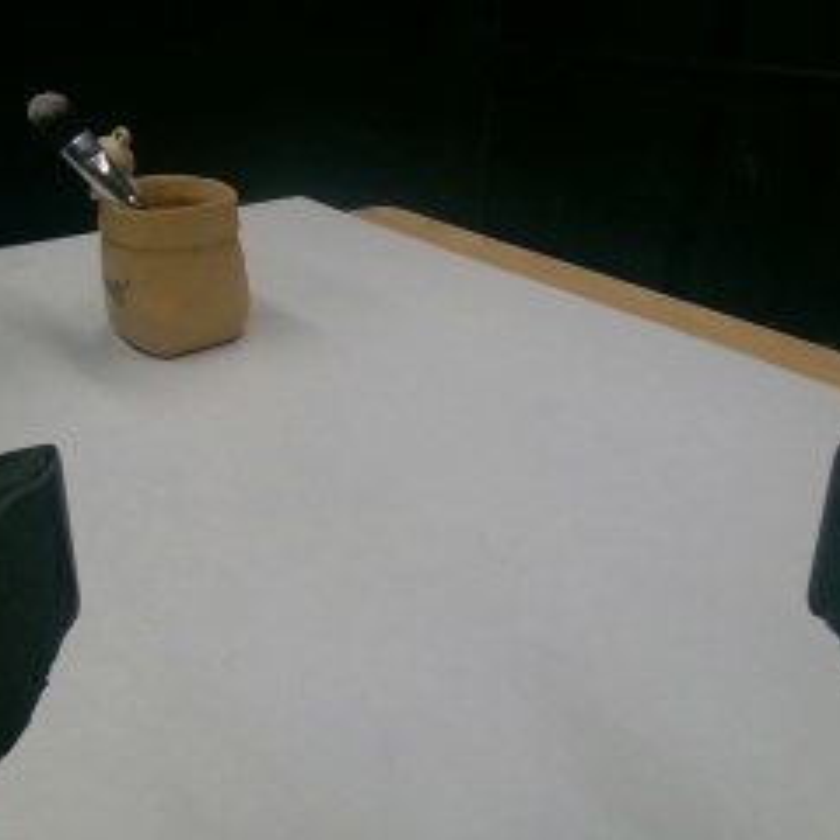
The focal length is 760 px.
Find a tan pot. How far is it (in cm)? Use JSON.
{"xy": [176, 285], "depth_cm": 38.1}
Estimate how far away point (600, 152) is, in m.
1.552
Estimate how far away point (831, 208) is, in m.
1.697
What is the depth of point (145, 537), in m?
0.272
